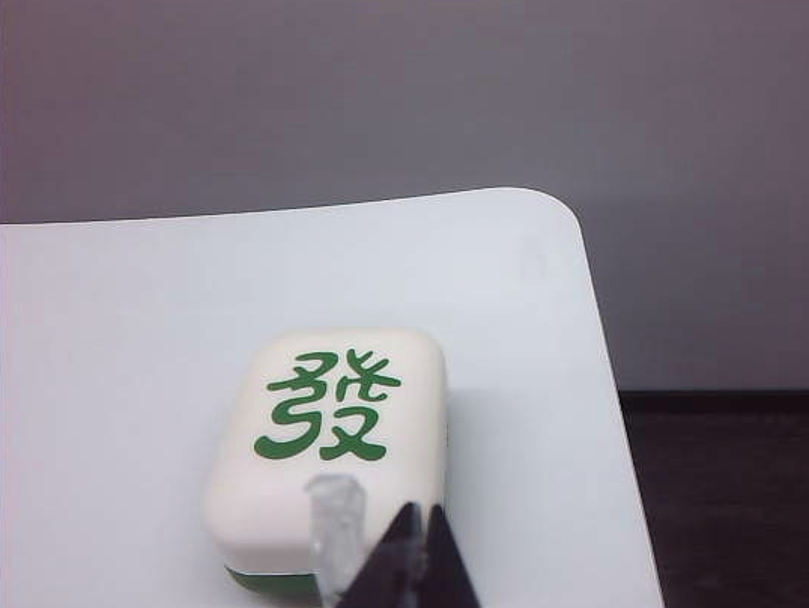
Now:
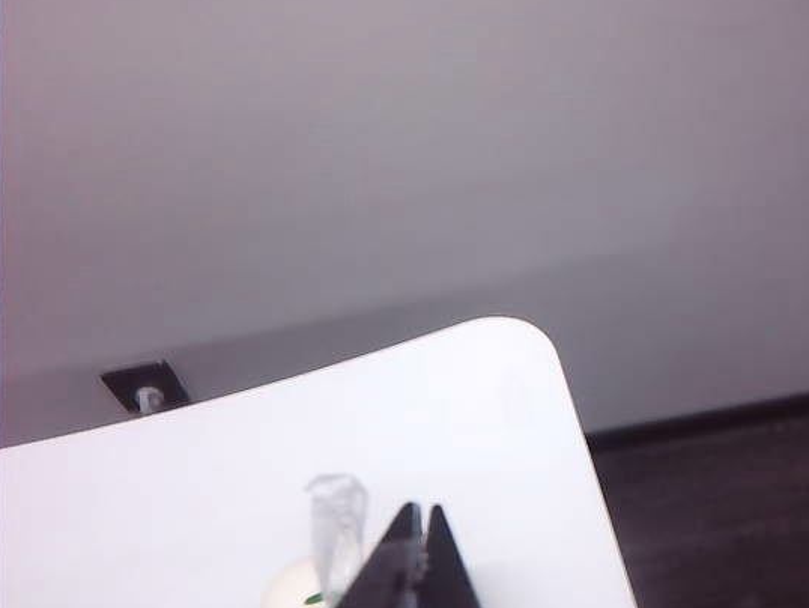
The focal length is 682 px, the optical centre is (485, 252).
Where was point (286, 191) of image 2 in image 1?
[320, 65]
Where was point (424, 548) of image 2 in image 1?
on the gripper
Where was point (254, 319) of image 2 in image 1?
[265, 200]
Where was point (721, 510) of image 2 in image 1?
[696, 489]
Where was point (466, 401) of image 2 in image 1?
[478, 254]
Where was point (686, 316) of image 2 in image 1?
[698, 282]
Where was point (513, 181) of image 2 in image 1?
[552, 98]
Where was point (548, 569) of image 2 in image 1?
[540, 407]
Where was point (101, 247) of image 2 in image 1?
[124, 90]
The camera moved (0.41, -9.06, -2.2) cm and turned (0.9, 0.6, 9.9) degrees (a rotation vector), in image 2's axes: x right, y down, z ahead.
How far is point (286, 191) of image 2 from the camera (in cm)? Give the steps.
Same point in image 1: (320, 65)
Lens distortion: small
With the camera's turn undone = (320, 65) rotated by (-0.9, -0.6, -9.9) degrees = (284, 108)
Shift in y = 108 - 191 = -83 px
Pixels from centre = 108 - 252 = -144 px
Depth = (focal length * move down - pixels from centre * move ahead) / shift = (682 * (-9.06) - (-144) * (-2.2)) / (-83) = (-6178.92 - 316.8) / (-83) = -6495.72 / (-83) = 78.3 cm
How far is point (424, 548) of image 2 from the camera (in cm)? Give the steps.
Same point in image 1: it moves with the camera, so can't triangulate
Estimated depth ≈ 9.0 cm
